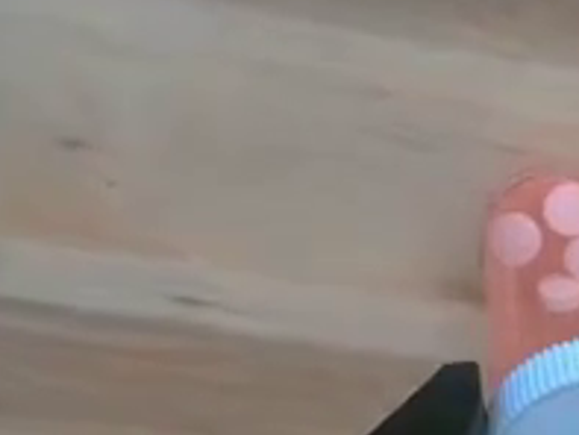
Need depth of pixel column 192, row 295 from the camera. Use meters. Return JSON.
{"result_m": 0.178}
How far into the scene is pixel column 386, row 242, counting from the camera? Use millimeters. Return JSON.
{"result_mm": 166}
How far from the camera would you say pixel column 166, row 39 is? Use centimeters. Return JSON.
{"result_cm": 15.8}
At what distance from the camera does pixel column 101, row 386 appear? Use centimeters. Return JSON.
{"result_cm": 19.0}
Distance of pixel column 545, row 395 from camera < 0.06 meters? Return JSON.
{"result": false}
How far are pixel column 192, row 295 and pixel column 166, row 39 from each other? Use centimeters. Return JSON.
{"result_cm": 4.6}
